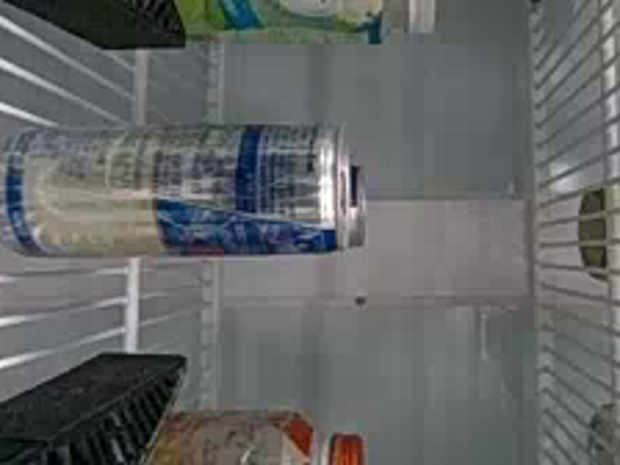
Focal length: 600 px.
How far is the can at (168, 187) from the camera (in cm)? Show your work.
Real span ~ 4.8 cm
Edges: (168, 128), (168, 253)
Apparent span = 253 - 128 = 125 px
Depth = focal length * real span / apparent span = 600 * 4.8 / 125 = 23.0 cm
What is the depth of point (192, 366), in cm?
48.8
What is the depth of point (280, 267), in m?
0.52
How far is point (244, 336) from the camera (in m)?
0.52
